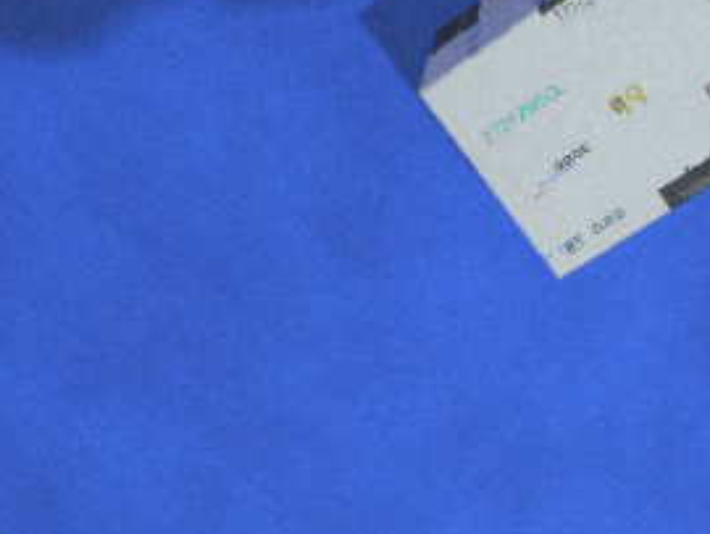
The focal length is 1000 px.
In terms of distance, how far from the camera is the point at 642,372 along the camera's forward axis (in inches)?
15.26

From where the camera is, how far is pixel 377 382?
1.335ft

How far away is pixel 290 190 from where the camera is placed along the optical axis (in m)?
0.374

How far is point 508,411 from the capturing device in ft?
1.327

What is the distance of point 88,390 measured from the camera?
0.427m

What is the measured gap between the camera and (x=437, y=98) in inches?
10.91

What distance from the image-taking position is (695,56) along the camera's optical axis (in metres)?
0.261

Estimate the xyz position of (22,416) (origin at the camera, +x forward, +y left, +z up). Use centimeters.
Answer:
(43.8, 13.6, -6.3)

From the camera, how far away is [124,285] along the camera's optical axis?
0.402 meters

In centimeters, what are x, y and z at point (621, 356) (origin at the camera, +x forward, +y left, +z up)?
(38.6, -10.6, -3.5)
